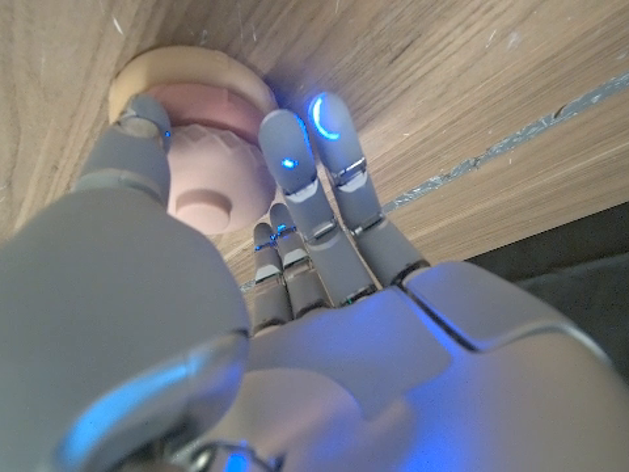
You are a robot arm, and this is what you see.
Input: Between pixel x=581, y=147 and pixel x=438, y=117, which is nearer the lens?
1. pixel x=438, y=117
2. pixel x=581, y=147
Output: 1.
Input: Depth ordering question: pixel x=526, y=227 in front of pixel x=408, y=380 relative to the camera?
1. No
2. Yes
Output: 1.
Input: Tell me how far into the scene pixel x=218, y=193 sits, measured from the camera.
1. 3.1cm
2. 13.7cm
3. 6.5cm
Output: 2.
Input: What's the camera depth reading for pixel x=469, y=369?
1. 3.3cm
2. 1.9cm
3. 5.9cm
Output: 3.
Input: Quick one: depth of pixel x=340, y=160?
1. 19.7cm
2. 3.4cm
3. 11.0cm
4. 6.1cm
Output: 3.
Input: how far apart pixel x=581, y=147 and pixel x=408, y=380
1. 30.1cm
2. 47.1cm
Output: 1.
